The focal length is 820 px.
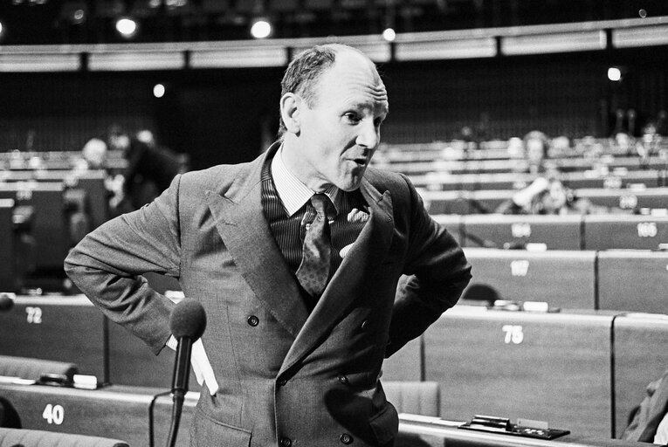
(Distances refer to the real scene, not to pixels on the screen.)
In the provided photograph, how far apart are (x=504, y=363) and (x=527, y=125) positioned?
534 inches

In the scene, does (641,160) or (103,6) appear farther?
(103,6)

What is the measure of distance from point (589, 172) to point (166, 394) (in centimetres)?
753

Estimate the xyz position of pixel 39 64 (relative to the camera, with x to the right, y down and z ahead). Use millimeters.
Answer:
(-5159, -2794, 14414)

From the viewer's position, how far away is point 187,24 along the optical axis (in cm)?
1580

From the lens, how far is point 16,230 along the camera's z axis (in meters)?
7.11

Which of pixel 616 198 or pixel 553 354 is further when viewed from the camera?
pixel 616 198

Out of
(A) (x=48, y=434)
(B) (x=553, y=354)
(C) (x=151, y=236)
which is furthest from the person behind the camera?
(B) (x=553, y=354)

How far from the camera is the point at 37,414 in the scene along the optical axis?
245 cm

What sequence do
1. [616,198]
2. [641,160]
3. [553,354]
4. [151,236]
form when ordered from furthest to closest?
1. [641,160]
2. [616,198]
3. [553,354]
4. [151,236]

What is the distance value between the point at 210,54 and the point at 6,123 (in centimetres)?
480

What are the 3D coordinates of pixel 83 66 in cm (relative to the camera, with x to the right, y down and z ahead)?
(-444, -278, 1458)

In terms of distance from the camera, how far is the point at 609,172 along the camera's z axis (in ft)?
30.4

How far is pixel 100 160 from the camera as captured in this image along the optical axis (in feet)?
34.4

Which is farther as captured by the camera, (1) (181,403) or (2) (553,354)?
(2) (553,354)

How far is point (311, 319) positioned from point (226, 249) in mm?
207

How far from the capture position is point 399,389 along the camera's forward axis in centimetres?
264

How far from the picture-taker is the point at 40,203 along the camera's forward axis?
7719mm

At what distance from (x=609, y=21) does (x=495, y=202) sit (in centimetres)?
729

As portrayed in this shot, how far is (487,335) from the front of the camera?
3199 millimetres

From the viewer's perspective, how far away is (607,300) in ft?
13.2

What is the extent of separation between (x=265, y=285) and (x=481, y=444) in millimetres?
823

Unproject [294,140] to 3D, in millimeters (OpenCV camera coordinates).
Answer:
(-70, -148, 1464)
